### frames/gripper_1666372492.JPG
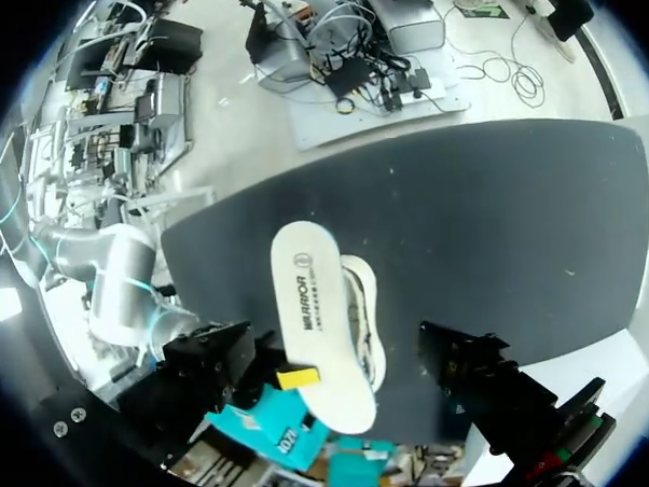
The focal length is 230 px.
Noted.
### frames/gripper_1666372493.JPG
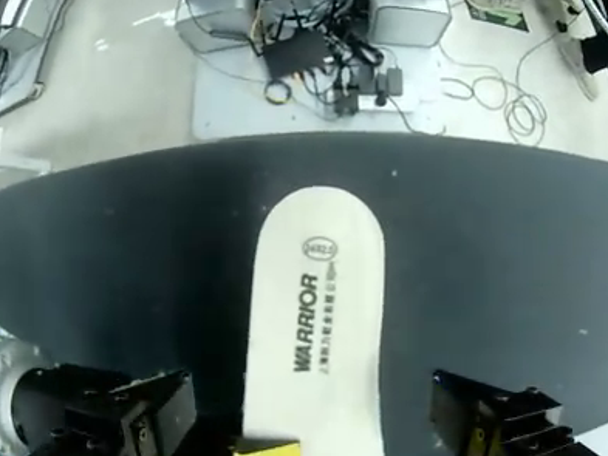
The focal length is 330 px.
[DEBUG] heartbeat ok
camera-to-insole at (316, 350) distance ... 15.9 centimetres
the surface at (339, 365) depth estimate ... 15.7 centimetres
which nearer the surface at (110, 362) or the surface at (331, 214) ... The surface at (331, 214)
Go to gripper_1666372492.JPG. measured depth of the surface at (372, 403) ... 18.6 centimetres
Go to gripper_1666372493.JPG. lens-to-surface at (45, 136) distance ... 111.5 centimetres
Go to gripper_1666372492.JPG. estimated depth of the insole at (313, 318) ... 19.3 centimetres
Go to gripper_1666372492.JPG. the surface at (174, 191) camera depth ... 166.7 centimetres
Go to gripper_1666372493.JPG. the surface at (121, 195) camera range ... 31.7 centimetres
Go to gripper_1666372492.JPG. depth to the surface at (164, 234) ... 55.5 centimetres
